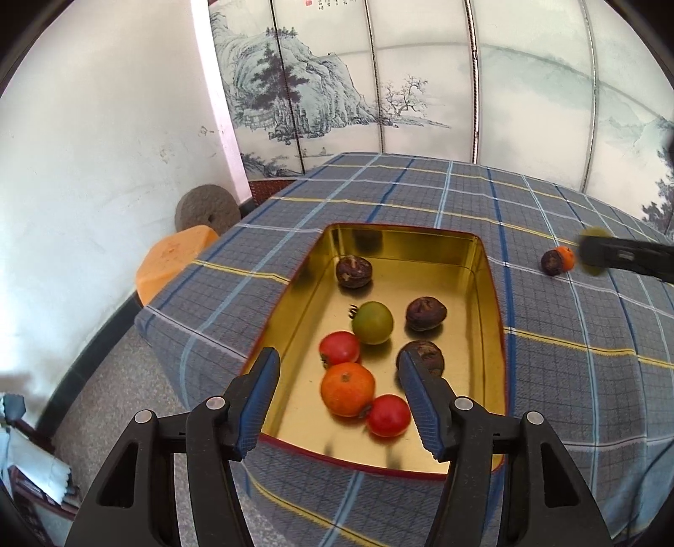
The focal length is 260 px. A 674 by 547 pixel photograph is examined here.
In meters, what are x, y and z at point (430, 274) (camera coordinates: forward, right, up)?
(0.278, 0.104, 0.013)

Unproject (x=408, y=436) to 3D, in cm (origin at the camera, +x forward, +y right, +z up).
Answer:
(16.0, 5.1, -11.0)

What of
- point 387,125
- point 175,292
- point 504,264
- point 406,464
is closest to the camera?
point 406,464

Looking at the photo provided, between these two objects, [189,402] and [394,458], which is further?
[189,402]

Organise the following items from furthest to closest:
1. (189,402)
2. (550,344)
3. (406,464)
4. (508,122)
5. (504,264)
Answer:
(508,122) > (504,264) > (189,402) > (550,344) > (406,464)

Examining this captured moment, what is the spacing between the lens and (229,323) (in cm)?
25.9

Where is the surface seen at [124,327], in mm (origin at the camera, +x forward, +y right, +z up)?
(1110, -1233, -242)

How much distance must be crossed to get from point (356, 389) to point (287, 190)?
469 millimetres

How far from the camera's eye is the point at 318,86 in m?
1.013

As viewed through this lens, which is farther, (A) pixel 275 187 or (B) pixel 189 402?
(A) pixel 275 187

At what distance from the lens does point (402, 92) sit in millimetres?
857

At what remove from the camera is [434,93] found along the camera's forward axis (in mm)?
755

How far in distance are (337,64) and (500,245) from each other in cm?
117.6

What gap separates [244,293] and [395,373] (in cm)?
19.2

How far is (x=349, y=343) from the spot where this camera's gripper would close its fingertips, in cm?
6.9

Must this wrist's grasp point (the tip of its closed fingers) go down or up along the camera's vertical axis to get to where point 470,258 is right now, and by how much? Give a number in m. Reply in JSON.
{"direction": "up", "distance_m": 0.064}

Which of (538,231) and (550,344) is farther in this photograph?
(538,231)

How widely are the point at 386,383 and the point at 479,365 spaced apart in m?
0.082

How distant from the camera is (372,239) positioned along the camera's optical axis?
28.5cm

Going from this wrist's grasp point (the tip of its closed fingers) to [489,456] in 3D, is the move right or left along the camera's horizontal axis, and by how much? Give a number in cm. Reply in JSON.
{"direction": "right", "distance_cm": 4.1}

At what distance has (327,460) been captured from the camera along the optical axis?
114mm

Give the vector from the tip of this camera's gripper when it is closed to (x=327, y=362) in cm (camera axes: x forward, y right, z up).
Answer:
(6.4, -0.8, -2.5)

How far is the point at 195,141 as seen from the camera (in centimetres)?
125.4

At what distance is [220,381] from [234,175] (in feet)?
5.775

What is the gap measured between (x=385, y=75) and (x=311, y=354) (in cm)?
118.9

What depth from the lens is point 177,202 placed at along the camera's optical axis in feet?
4.241

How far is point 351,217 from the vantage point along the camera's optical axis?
0.395 meters
